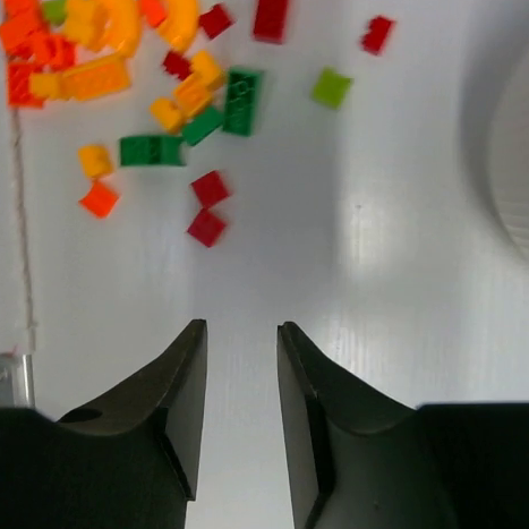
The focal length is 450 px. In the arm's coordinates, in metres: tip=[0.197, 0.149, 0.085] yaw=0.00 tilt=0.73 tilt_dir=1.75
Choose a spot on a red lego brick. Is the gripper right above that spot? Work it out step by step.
Red lego brick: at (214, 20)
Where the gripper would land: (272, 281)
Gap right in the image ~ -0.030 m
Gap up in the image ~ 0.138 m
Image right, in the arm's axes = (cos(yaw), sin(yaw)) = (cos(0.00), sin(0.00)) = (1.000, 0.000)
Image up, in the arm's axes = (-sin(yaw), cos(yaw)) = (0.000, 1.000)
Move = gap right * image right + gap up * image up = -0.030 * (1.000, 0.000) + 0.138 * (0.000, 1.000) = (-0.030, 0.138) m
Goal = tip + move = (0.197, 0.149) + (-0.030, 0.138) = (0.167, 0.287) m
Distance to move = sqrt((-0.030)**2 + 0.138**2) = 0.141 m
Lined up (within 0.02 m)? 0.141 >= 0.02, so no
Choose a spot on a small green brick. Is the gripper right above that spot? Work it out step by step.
Small green brick: at (245, 82)
Where the gripper would land: (272, 281)
Gap right in the image ~ -0.012 m
Gap up in the image ~ 0.104 m
Image right, in the arm's axes = (cos(yaw), sin(yaw)) = (cos(0.00), sin(0.00)) = (1.000, 0.000)
Image up, in the arm's axes = (-sin(yaw), cos(yaw)) = (0.000, 1.000)
Move = gap right * image right + gap up * image up = -0.012 * (1.000, 0.000) + 0.104 * (0.000, 1.000) = (-0.012, 0.104) m
Goal = tip + move = (0.197, 0.149) + (-0.012, 0.104) = (0.185, 0.253) m
Distance to move = sqrt((-0.012)**2 + 0.104**2) = 0.105 m
Lined up (within 0.02 m)? 0.105 >= 0.02, so no
